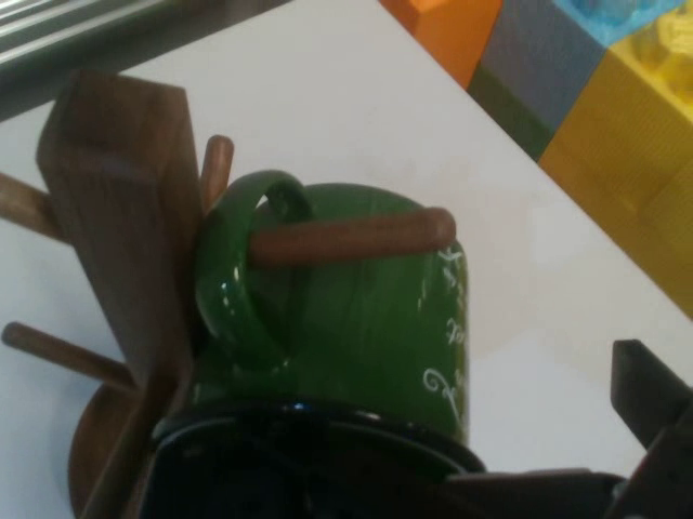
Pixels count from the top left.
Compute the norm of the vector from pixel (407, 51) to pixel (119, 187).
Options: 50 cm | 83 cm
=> 50 cm
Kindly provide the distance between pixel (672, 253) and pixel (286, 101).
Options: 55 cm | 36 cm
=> 55 cm
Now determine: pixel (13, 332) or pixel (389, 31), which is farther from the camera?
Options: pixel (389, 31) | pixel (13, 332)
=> pixel (389, 31)
